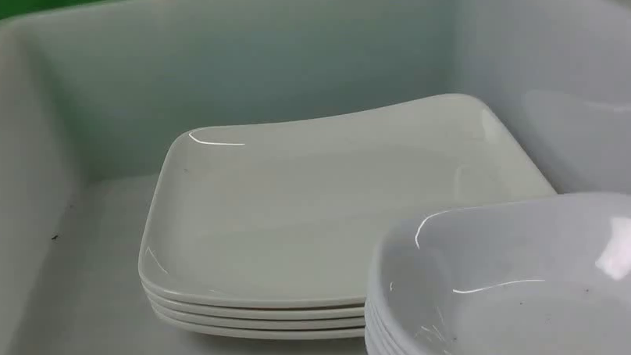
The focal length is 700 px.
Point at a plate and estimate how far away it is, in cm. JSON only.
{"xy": [283, 196], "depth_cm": 46.6}
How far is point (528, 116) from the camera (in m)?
0.457
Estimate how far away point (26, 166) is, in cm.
50.5
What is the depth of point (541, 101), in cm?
43.8
